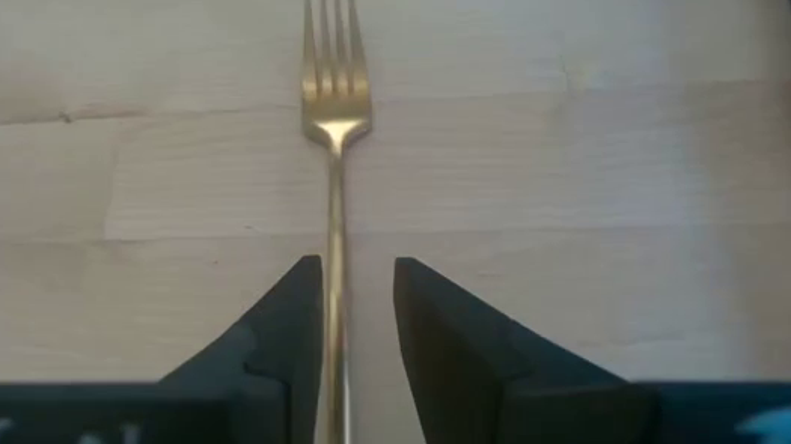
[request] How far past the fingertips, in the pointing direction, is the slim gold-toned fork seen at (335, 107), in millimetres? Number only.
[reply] 65
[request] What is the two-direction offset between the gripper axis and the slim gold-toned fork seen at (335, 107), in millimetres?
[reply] left: 7, then up: 27
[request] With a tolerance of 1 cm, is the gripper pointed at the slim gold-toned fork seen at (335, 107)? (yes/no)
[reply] No.
